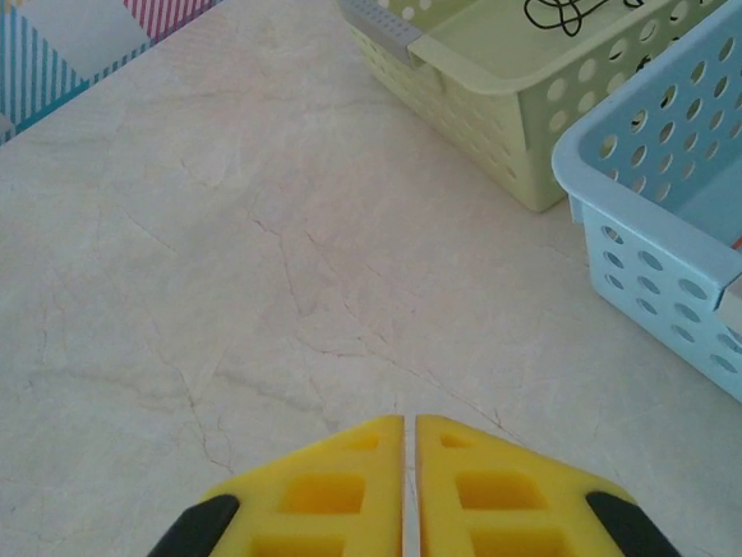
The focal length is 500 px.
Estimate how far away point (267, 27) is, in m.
0.464
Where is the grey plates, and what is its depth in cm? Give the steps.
Pixel: (378, 23)
Edges: (367, 36), (387, 10)
Apparent size = sqrt((387 - 367)^2 + (36 - 10)^2) = 33 px
True size ≈ 1.6 cm
Depth = focal length * true size / apparent size = 500 * 1.6 / 33 = 24.2 cm
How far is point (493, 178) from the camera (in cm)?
26.3
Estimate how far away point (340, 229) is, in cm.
28.1
